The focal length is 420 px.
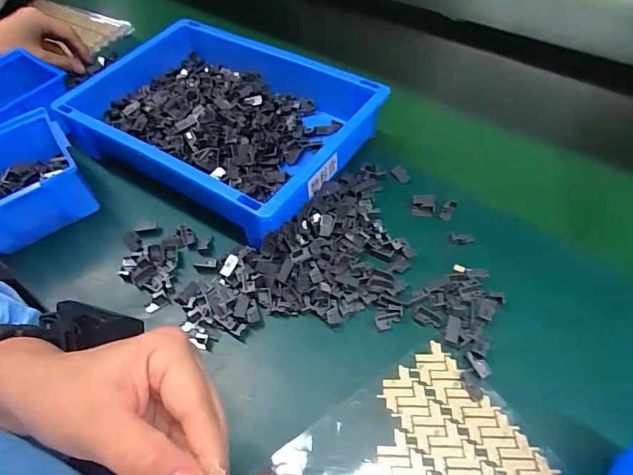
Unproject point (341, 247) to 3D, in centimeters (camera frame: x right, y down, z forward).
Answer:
(2.3, 0.9, 39.3)

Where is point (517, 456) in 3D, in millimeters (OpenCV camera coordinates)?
(139, 151, 293)

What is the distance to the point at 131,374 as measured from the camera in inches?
7.50

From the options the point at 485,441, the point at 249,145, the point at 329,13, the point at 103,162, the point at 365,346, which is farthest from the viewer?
the point at 329,13

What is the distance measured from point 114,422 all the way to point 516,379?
321mm

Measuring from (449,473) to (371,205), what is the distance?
0.239 metres

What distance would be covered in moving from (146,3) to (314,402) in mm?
746

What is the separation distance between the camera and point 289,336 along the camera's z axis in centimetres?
36.3

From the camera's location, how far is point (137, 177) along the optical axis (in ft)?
1.550

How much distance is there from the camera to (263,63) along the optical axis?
1.625 ft

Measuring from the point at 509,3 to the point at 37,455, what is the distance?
899 millimetres

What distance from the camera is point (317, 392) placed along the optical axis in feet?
1.098

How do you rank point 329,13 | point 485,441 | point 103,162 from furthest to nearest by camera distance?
1. point 329,13
2. point 103,162
3. point 485,441

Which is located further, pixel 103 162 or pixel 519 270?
pixel 103 162

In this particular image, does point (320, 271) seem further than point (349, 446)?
Yes

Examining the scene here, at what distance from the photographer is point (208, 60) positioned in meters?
0.536

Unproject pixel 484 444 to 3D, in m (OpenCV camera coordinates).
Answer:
(0.119, 0.146, 0.299)

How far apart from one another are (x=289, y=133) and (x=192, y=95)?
0.111 meters

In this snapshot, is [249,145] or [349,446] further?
[249,145]

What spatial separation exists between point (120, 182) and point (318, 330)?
283 millimetres

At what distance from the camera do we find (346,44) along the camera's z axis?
27.77 inches

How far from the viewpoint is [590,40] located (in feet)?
2.450

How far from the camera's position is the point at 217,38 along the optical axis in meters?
0.510
